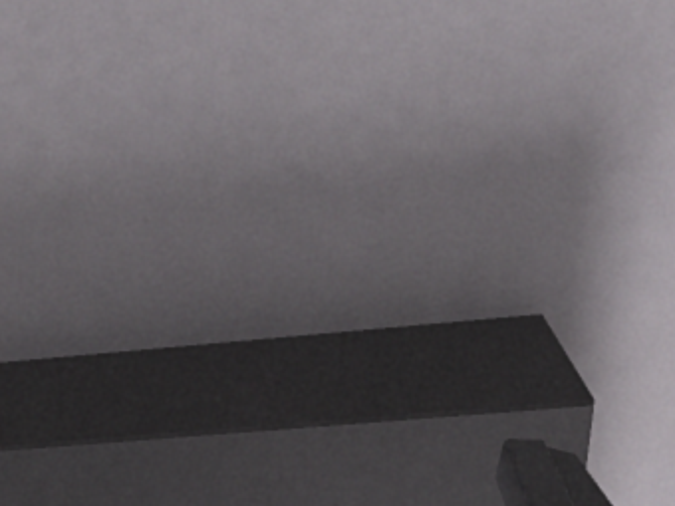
Question: Suppose you drive the end effector forward by 10 centimetres. Would you still come up short of the spot at column 600, row 207? (Y/N)
Answer: N.

Question: What's the z-distance of the spot at column 163, row 213 from the camera? (in centimetres) Answer in a sentence.
Answer: In this image, the depth of the spot at column 163, row 213 is roughly 15.4 centimetres.

Question: Distance and direction, both horizontal and vertical, from the gripper's aim to the spot at column 600, row 207? (in centimetres) Answer in a sentence.
Answer: The alignment correction needed for the spot at column 600, row 207 in the gripper frame is 8.6 centimetres to the right and 1.5 centimetres up.

Question: To point directly at the spot at column 163, row 213, which way does the arm need to shift in the wrist camera view, upward or downward? Answer in a sentence.
Answer: Going by the hand-eye camera, the hand must shift toward the spot at column 163, row 213 up.

Question: How should I move, left or right, to get my gripper in line with the spot at column 163, row 213? Answer in a sentence.
Answer: Horizontally, the spot at column 163, row 213 is offset from the gripper to the left.

